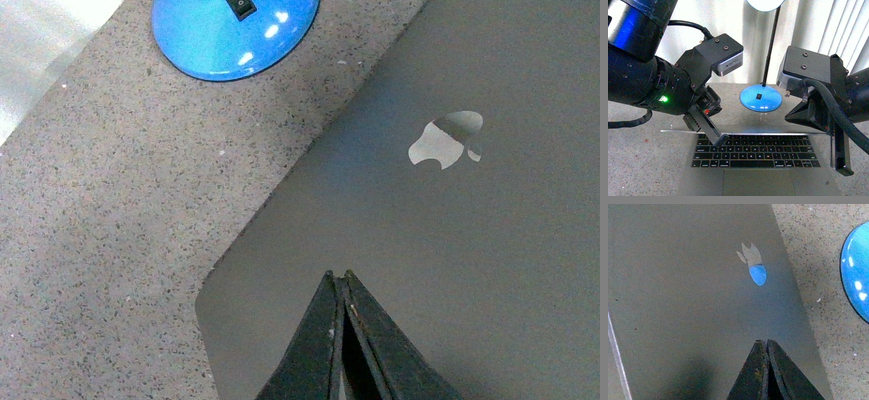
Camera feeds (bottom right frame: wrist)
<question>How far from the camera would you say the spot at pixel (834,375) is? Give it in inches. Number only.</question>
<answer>10.7</answer>
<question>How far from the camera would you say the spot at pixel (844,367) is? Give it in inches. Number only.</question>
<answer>10.9</answer>
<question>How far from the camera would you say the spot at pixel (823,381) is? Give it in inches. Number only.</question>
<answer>10.0</answer>
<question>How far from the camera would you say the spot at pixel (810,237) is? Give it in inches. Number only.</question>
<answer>11.3</answer>
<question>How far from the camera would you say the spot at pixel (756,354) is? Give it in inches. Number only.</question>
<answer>3.5</answer>
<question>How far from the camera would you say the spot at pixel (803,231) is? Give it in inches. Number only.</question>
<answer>11.2</answer>
